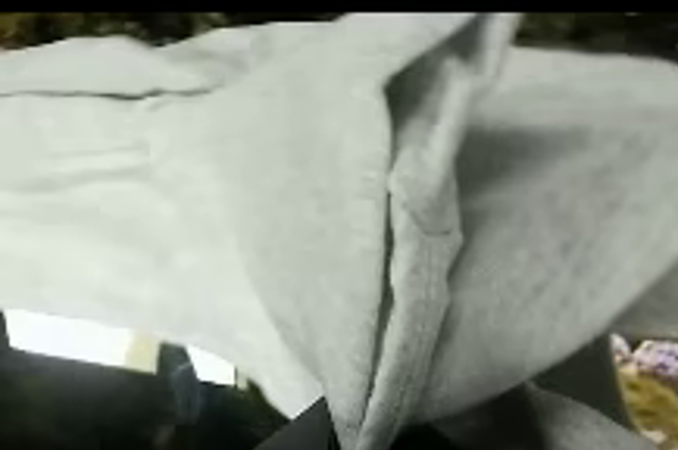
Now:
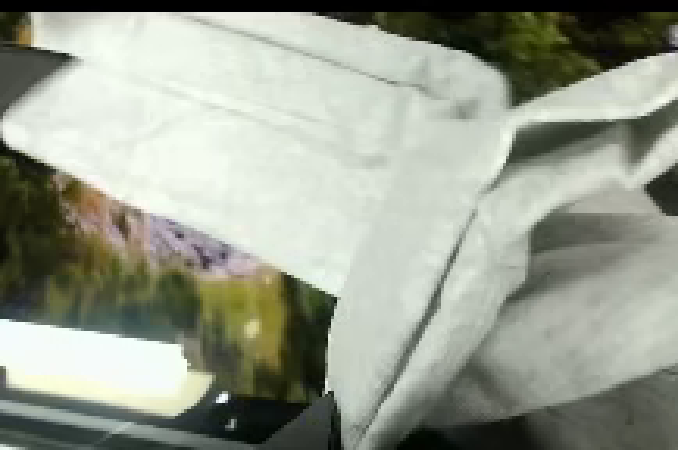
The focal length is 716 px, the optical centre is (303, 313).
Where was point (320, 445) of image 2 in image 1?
on the gripper
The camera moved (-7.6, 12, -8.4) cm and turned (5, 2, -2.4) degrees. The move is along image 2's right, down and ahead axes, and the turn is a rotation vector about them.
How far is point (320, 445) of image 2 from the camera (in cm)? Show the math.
Same point in image 1: it moves with the camera, so can't triangulate
Depth by eye ≈ 14.2 cm
